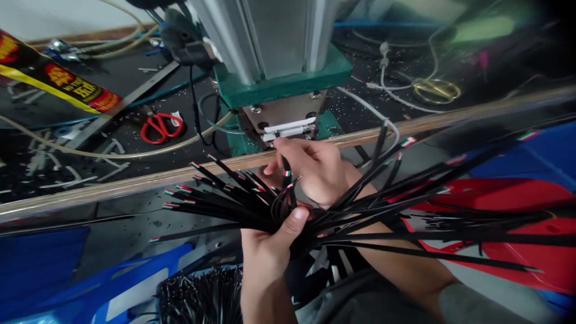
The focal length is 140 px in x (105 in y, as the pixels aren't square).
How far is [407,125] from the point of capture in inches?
8.69

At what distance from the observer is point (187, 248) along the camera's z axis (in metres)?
0.820

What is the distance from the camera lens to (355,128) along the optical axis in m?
0.246

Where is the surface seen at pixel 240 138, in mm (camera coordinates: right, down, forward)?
(-73, -48, 227)

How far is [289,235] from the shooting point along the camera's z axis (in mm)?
140

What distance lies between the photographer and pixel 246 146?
221 millimetres

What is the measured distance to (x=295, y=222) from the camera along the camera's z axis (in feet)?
0.475

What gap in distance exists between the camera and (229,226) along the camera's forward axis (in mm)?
128

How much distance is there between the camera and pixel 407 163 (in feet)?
3.291

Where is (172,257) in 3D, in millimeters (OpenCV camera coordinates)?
(-582, 658, 723)

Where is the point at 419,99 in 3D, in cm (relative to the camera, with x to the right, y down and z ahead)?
(25.1, -15.4, 26.5)

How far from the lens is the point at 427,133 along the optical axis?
15.70 inches
